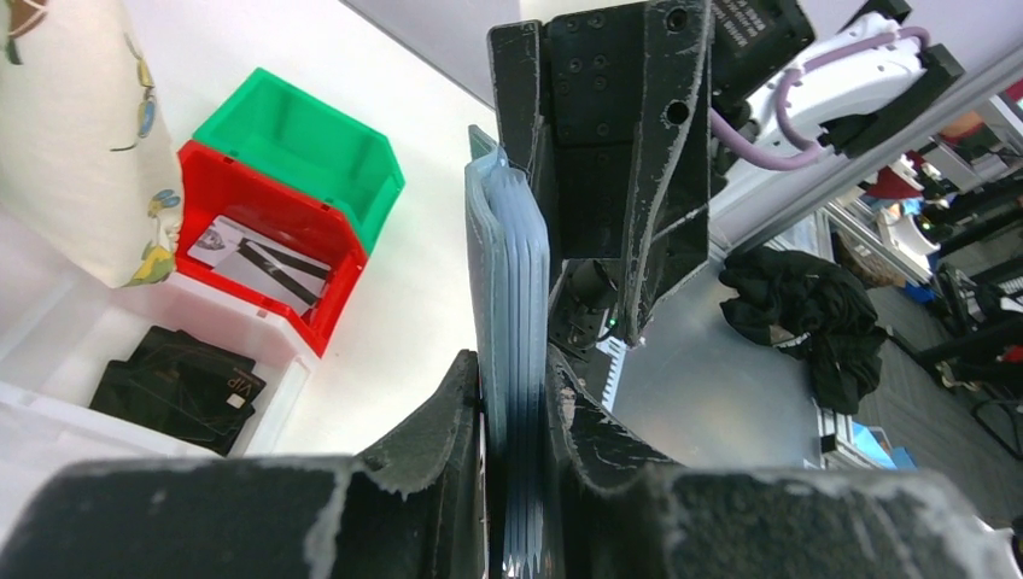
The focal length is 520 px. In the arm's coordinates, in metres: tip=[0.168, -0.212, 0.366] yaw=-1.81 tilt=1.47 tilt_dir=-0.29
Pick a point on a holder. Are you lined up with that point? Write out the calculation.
Holder: pixel (507, 278)
Spot straight below the gripper: (311, 532)
Gap right in the image ≈ -0.024 m (measured in the arm's xy plane; from this camera angle, the point appears right of the landing spot)
Gap up in the image ≈ -0.008 m (measured in the arm's xy plane; from this camera angle, the point appears above the landing spot)
Image right, in the arm's axes = (cos(yaw), sin(yaw)) = (cos(-1.81), sin(-1.81)) = (-0.237, -0.972)
Image up, in the arm's axes = (-sin(yaw), cos(yaw)) = (0.972, -0.237)
Move = gap right * image right + gap up * image up = -0.024 * (-0.237, -0.972) + (-0.008) * (0.972, -0.237) = (-0.002, 0.025) m
Goal = tip + move = (0.168, -0.212) + (-0.002, 0.025) = (0.166, -0.187) m
Distance to move = sqrt((-0.002)^2 + 0.025^2) = 0.025 m
Lined up (within 0.02 m)? 0.025 >= 0.02, so no
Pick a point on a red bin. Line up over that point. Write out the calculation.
Red bin: pixel (343, 284)
Spot straight below the gripper: (311, 532)
Gap right in the image ≈ -0.020 m (measured in the arm's xy plane; from this camera angle, the point appears right of the landing spot)
Gap up in the image ≈ 0.208 m
Image right, in the arm's axes = (cos(yaw), sin(yaw)) = (cos(-1.81), sin(-1.81)) = (-0.237, -0.972)
Image up, in the arm's axes = (-sin(yaw), cos(yaw)) = (0.972, -0.237)
Move = gap right * image right + gap up * image up = -0.020 * (-0.237, -0.972) + 0.208 * (0.972, -0.237) = (0.207, -0.030) m
Goal = tip + move = (0.168, -0.212) + (0.207, -0.030) = (0.375, -0.242) m
Distance to move = sqrt(0.207^2 + (-0.030)^2) = 0.209 m
Lined up to begin with (within 0.02 m)? 0.209 >= 0.02, so no
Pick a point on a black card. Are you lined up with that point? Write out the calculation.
Black card: pixel (182, 386)
Spot straight below the gripper: (311, 532)
Gap right in the image ≈ -0.119 m
Gap up in the image ≈ 0.097 m
Image right, in the arm's axes = (cos(yaw), sin(yaw)) = (cos(-1.81), sin(-1.81)) = (-0.237, -0.972)
Image up, in the arm's axes = (-sin(yaw), cos(yaw)) = (0.972, -0.237)
Move = gap right * image right + gap up * image up = -0.119 * (-0.237, -0.972) + 0.097 * (0.972, -0.237) = (0.122, 0.093) m
Goal = tip + move = (0.168, -0.212) + (0.122, 0.093) = (0.290, -0.119) m
Distance to move = sqrt(0.122^2 + 0.093^2) = 0.153 m
Lined up (within 0.02 m)? 0.153 >= 0.02, so no
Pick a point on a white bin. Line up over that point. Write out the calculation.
White bin: pixel (74, 350)
Spot straight below the gripper: (311, 532)
Gap right in the image ≈ -0.197 m
Gap up in the image ≈ 0.113 m
Image right, in the arm's axes = (cos(yaw), sin(yaw)) = (cos(-1.81), sin(-1.81)) = (-0.237, -0.972)
Image up, in the arm's axes = (-sin(yaw), cos(yaw)) = (0.972, -0.237)
Move = gap right * image right + gap up * image up = -0.197 * (-0.237, -0.972) + 0.113 * (0.972, -0.237) = (0.157, 0.165) m
Goal = tip + move = (0.168, -0.212) + (0.157, 0.165) = (0.325, -0.047) m
Distance to move = sqrt(0.157^2 + 0.165^2) = 0.228 m
Lined up to begin with (within 0.02 m)? 0.228 >= 0.02, so no
